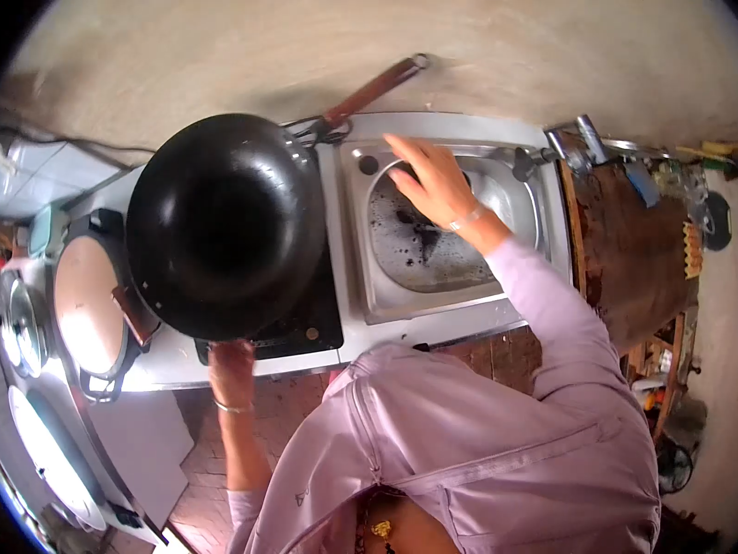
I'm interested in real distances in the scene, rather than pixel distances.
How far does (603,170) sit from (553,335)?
745 millimetres

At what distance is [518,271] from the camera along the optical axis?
281 millimetres

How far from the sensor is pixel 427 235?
64.7 centimetres

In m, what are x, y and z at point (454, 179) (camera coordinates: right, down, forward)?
(0.094, -0.110, 0.294)

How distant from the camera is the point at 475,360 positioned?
4.255 ft

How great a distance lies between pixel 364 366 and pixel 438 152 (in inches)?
15.82

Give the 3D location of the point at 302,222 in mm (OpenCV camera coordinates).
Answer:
(-106, -87, 438)

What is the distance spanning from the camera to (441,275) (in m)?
0.653

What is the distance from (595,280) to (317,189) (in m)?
0.777

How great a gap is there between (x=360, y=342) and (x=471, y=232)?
318mm

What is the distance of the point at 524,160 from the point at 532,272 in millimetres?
340

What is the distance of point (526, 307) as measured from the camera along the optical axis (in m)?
0.297

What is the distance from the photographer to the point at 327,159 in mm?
492

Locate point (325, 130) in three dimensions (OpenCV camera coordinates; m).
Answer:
(-0.062, -0.199, 0.347)

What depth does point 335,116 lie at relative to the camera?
341 millimetres

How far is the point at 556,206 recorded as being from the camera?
0.586 m

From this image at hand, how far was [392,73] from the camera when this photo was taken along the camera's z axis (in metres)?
0.325
